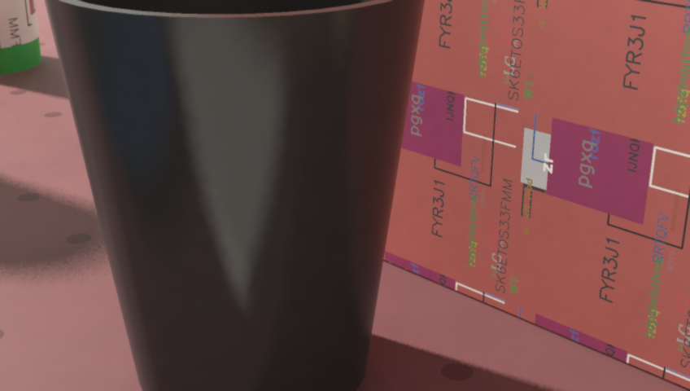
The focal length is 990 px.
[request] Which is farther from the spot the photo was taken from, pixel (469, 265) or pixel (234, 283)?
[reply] pixel (469, 265)
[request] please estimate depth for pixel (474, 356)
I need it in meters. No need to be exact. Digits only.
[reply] 0.28
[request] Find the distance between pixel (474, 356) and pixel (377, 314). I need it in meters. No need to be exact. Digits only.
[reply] 0.04
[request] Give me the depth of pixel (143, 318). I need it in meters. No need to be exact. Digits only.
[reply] 0.24
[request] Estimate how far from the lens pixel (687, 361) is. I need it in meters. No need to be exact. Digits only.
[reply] 0.26
